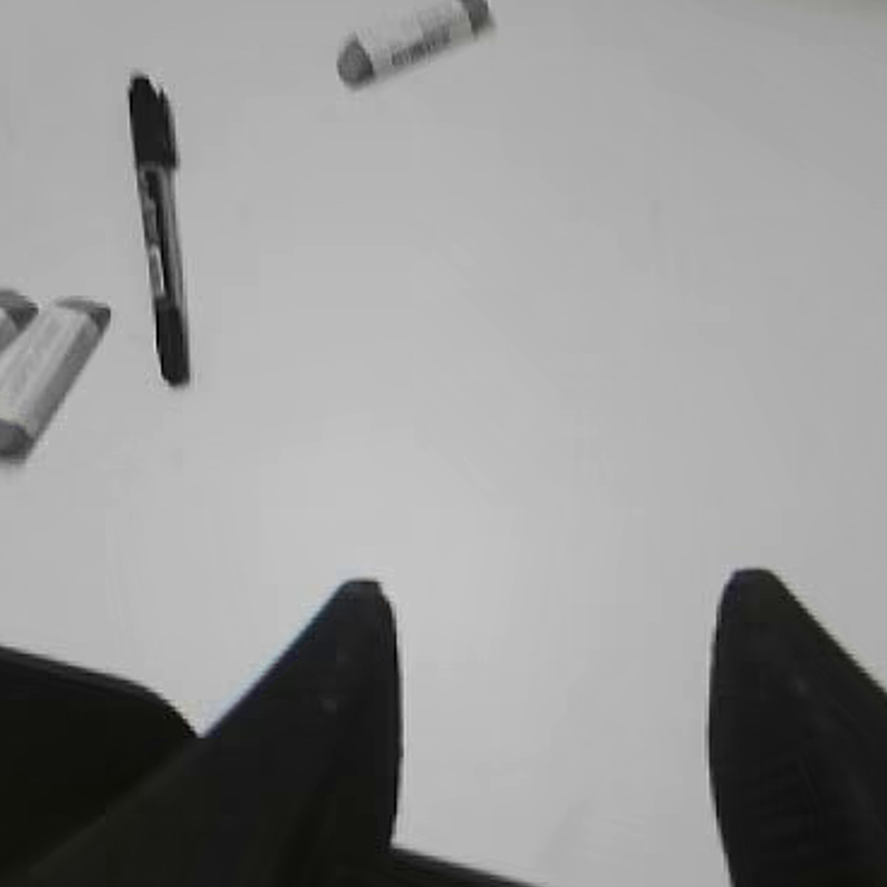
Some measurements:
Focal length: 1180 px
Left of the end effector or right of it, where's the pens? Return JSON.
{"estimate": "left"}
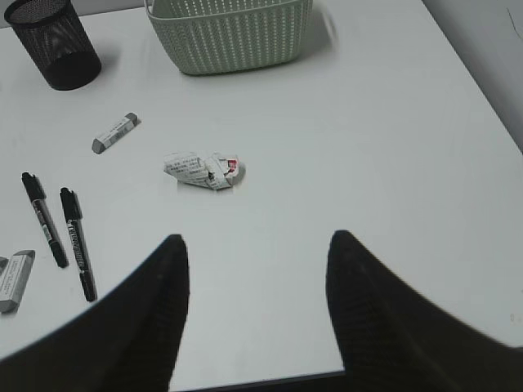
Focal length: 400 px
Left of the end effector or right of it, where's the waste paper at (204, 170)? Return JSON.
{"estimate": "left"}
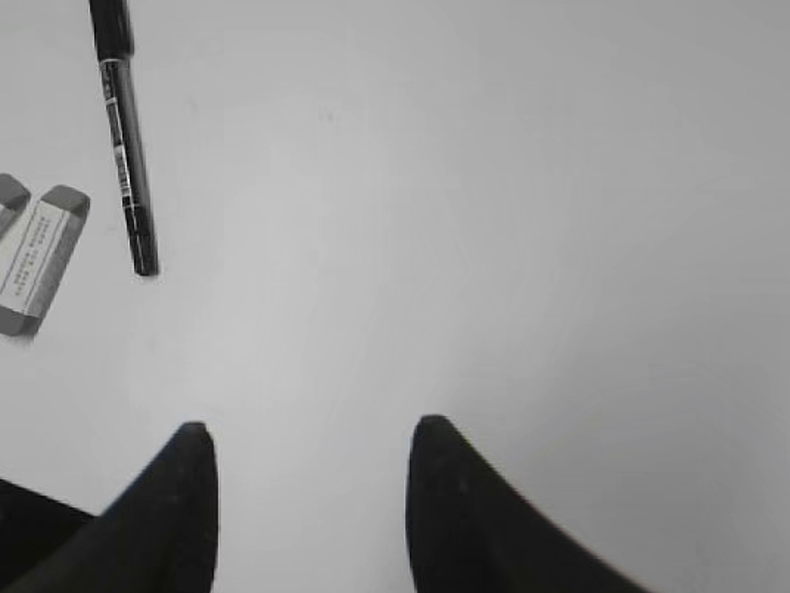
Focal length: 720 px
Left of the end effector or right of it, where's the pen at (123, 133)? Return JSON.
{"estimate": "left"}
